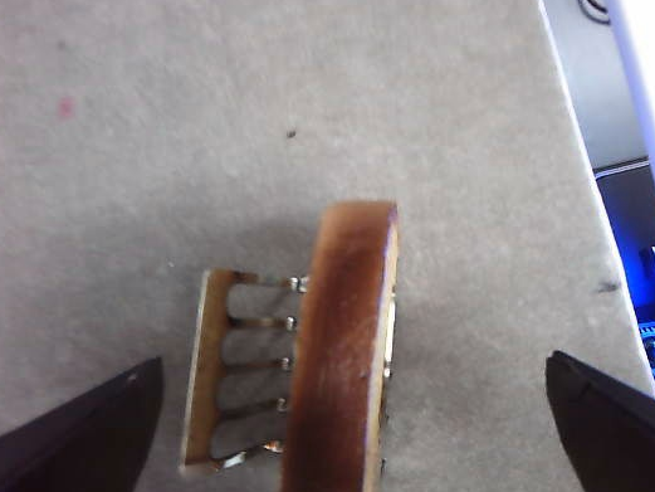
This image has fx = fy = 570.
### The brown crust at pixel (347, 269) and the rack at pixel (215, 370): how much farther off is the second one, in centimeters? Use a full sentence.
Taking the brown crust at pixel (347, 269) as the reference, the rack at pixel (215, 370) is farther away by 9.8 cm.

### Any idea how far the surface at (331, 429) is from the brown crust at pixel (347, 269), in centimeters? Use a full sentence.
The surface at (331, 429) and the brown crust at pixel (347, 269) are 3.9 cm apart.

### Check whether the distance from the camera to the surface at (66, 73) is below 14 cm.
no

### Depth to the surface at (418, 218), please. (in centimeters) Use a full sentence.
From the lens, the surface at (418, 218) is about 26.2 cm away.

